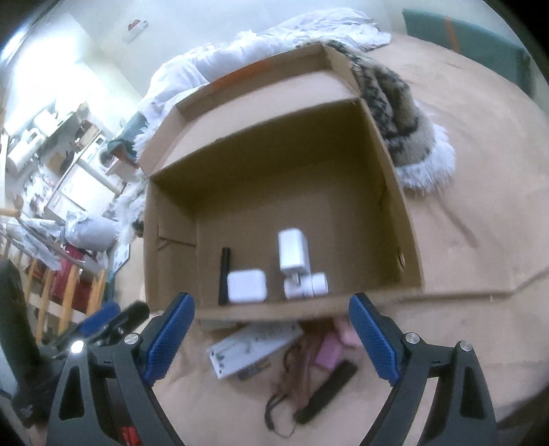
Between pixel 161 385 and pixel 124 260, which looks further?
pixel 124 260

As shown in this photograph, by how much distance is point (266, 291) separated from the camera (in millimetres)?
254

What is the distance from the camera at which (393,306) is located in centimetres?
19.1

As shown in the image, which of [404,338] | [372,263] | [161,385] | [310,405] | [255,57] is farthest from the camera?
[255,57]

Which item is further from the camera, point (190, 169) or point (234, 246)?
point (234, 246)

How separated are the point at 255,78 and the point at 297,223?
10.01 inches

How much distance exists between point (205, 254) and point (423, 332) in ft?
1.014

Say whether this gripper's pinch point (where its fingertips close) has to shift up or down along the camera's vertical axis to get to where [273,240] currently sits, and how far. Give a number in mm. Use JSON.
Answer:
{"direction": "up", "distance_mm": 33}

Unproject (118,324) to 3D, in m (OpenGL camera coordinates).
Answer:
(-0.120, -0.067, -0.122)

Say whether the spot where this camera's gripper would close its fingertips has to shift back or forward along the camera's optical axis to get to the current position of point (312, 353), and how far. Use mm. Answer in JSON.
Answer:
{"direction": "forward", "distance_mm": 70}

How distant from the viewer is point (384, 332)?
0.233 feet

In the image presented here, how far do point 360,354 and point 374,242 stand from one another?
12.6cm

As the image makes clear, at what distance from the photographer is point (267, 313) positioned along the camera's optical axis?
0.583 ft

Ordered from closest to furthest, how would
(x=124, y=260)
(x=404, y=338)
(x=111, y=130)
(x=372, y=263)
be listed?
(x=404, y=338), (x=372, y=263), (x=124, y=260), (x=111, y=130)

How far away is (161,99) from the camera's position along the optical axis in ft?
1.516

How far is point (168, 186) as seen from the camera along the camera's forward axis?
0.272 meters

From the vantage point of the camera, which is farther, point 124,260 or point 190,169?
point 124,260

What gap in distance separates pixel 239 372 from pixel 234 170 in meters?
0.258

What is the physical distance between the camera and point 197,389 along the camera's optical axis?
224mm

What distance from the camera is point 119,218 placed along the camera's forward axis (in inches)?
16.32

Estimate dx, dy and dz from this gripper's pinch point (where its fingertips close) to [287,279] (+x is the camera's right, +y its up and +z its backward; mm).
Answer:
(16, -14, -124)

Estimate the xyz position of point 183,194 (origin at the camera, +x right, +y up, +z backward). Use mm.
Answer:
(-139, 68, -302)

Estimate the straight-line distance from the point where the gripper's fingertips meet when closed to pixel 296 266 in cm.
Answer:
8.6

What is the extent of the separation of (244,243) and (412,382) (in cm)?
26.1

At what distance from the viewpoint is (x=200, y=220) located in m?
0.326

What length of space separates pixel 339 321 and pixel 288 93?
27.1 cm

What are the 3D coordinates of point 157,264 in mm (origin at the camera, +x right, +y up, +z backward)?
(-148, -34, -240)
